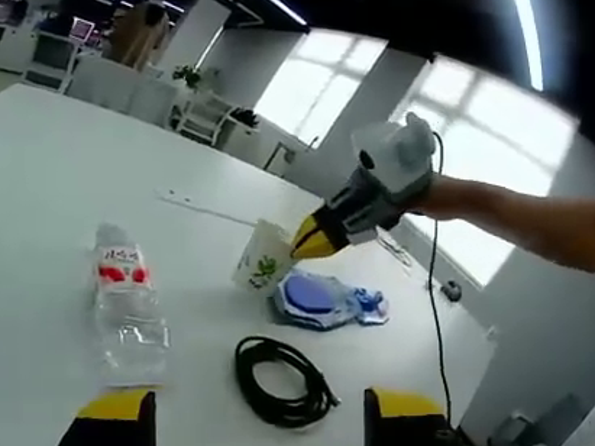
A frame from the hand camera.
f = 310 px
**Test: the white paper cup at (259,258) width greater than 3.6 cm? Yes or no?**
yes

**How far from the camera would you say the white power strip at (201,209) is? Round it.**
59 cm

